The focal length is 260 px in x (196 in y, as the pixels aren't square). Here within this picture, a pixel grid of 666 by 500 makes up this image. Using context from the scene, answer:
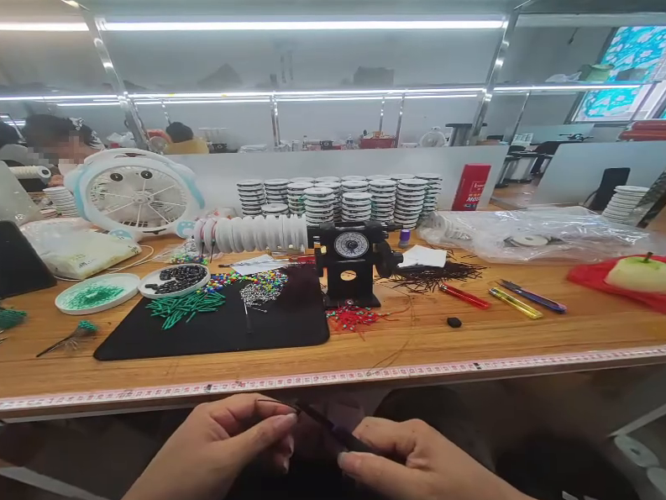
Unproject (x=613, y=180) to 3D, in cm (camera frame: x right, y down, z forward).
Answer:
(88.6, -29.7, 87.4)

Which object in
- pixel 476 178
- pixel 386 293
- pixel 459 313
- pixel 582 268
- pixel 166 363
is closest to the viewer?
pixel 166 363

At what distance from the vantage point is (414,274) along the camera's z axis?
522 millimetres

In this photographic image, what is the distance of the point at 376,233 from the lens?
15.48 inches

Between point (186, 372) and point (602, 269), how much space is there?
2.391ft

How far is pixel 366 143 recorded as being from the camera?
292.9 centimetres

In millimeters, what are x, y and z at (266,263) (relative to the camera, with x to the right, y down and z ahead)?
(-145, 39, 565)

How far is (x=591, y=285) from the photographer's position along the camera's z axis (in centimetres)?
50.0

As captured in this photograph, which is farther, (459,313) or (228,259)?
(228,259)

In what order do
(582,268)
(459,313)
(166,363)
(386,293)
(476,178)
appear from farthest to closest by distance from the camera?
(476,178), (582,268), (386,293), (459,313), (166,363)

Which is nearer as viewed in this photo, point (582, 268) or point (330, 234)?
point (330, 234)

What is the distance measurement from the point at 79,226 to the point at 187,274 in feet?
1.174

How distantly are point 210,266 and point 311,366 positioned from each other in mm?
335

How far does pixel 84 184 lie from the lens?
0.521 metres

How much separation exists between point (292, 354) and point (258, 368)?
0.044m

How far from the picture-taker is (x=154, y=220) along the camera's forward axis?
2.270ft

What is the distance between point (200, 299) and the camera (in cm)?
43.1

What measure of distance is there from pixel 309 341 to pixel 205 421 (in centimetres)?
16.8

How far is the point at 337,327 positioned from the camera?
387 millimetres

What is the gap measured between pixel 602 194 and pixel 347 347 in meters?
1.108

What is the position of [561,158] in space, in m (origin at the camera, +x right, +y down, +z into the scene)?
(0.751, -0.400, 0.891)

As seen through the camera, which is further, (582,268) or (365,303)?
(582,268)

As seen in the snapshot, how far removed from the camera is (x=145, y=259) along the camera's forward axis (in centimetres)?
57.4
